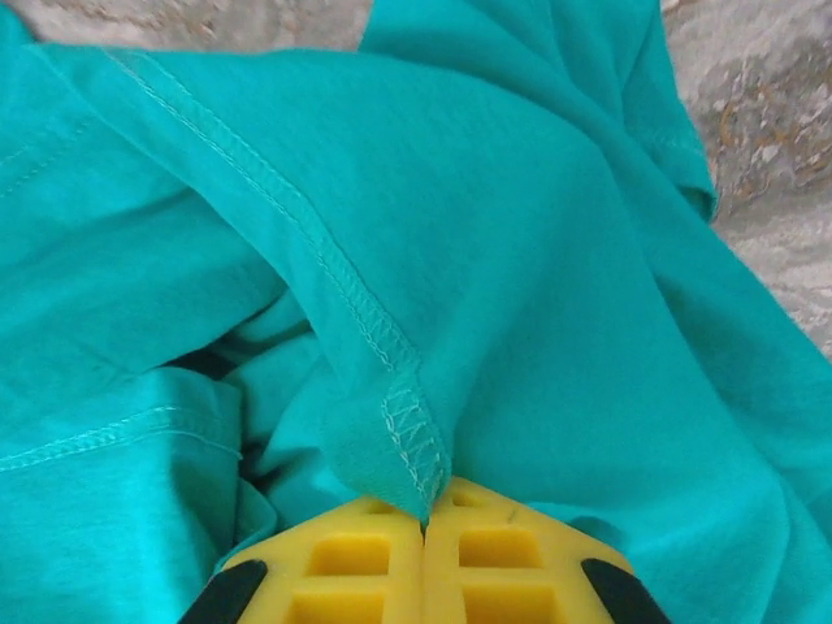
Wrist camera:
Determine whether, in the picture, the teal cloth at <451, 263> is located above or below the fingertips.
above

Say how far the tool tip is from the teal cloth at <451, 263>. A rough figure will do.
approximately 5 centimeters

